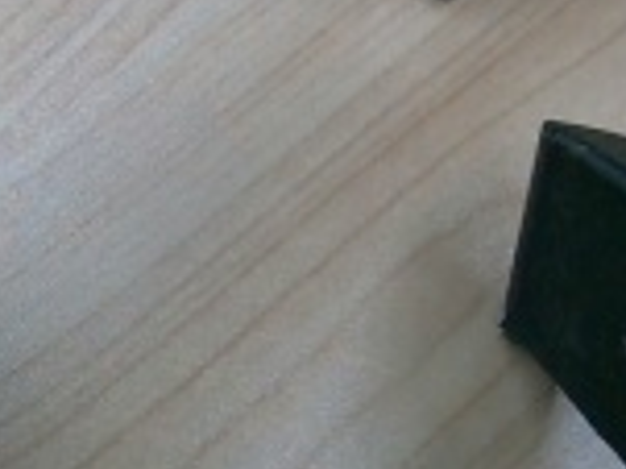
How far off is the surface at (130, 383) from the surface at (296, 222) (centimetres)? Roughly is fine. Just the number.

3

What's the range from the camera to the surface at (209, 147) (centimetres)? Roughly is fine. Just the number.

11

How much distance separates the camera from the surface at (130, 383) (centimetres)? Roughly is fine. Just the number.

10

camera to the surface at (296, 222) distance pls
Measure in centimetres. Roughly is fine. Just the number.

11

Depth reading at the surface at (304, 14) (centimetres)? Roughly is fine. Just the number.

12

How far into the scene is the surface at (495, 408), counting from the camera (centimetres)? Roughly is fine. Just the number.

11

